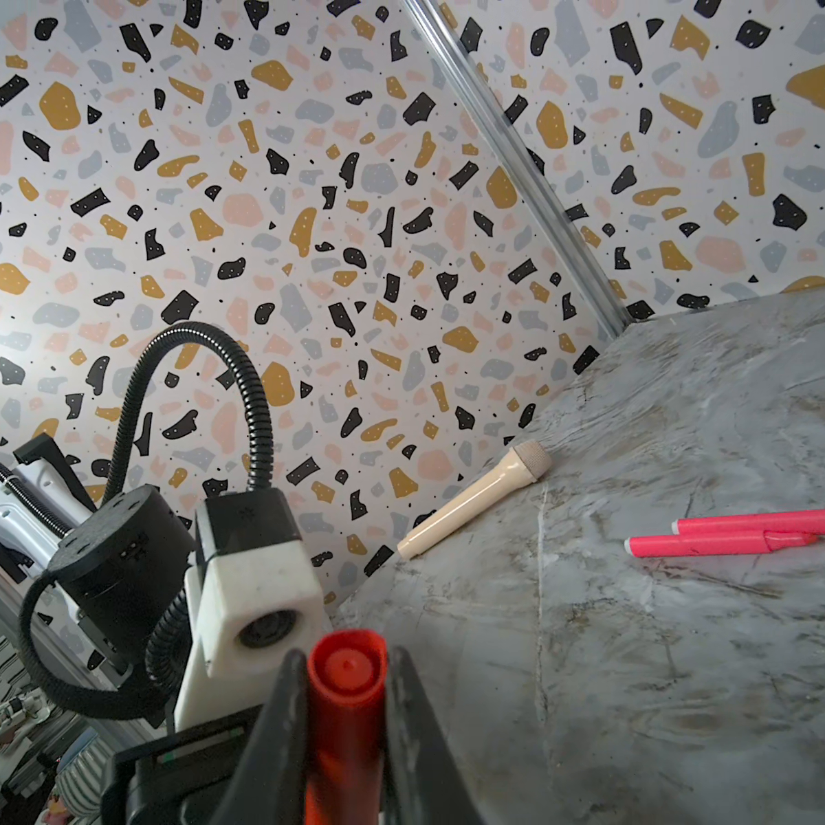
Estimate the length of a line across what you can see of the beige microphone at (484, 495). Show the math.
Actual size ≈ 22.3 cm
Edge pixels: (411, 557), (542, 448)
Size in the image = √((542 - 411)² + (557 - 448)²) = 170 px
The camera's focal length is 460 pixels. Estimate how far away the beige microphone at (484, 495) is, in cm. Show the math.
Distance from the camera = focal length × actual size / size in the image = 460 × 22.3 / 170 = 60.3 cm
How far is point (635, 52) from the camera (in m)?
0.56
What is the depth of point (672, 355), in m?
0.61
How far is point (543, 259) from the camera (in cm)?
81.4
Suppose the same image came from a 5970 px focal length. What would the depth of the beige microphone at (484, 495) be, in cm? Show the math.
Distance from the camera = focal length × actual size / size in the image = 5970 × 22.3 / 170 = 783.1 cm
